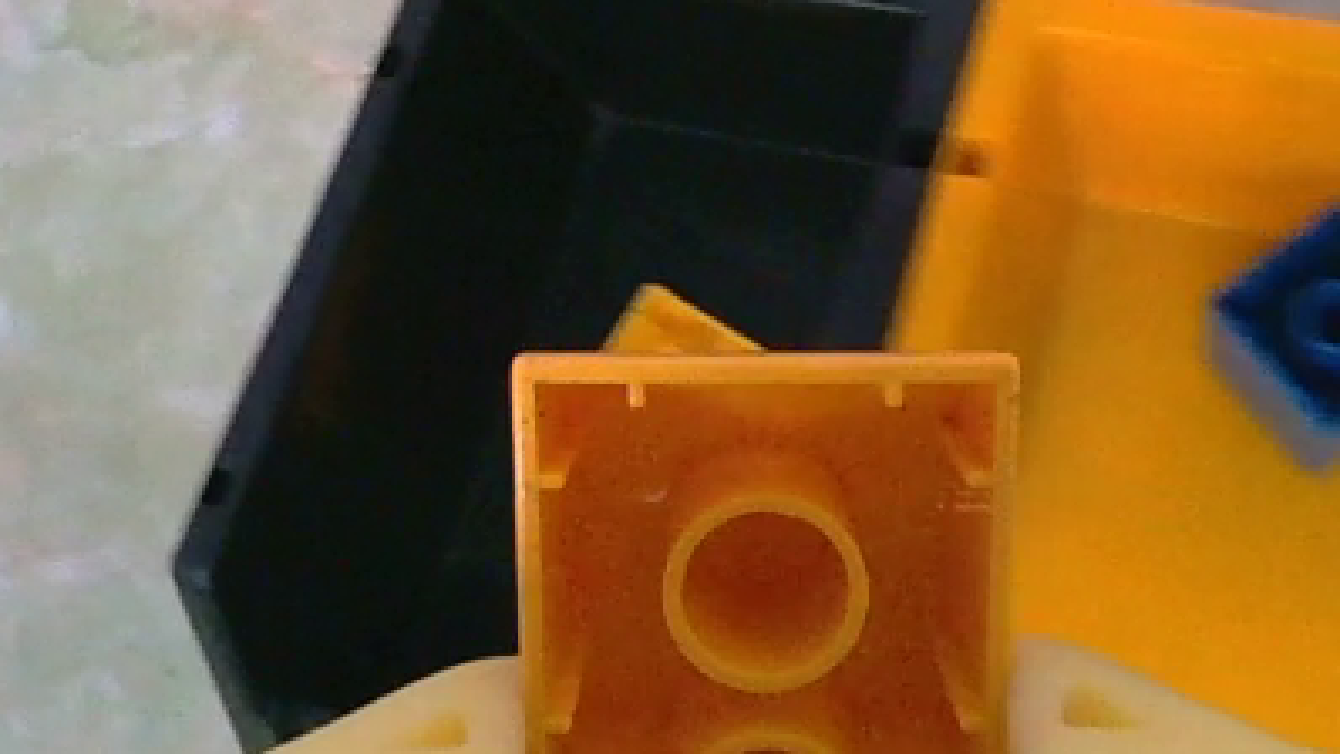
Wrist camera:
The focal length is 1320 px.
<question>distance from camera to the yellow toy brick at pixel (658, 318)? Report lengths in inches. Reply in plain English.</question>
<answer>The depth is 11.3 inches.</answer>
